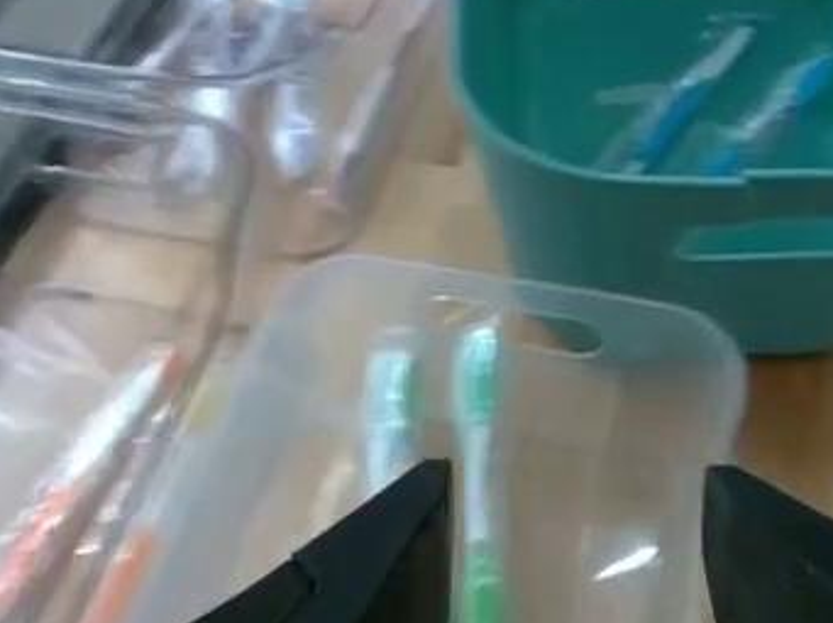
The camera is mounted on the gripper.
The distance from the fingertips to the teal basket at 792,247 is 6.5 in.
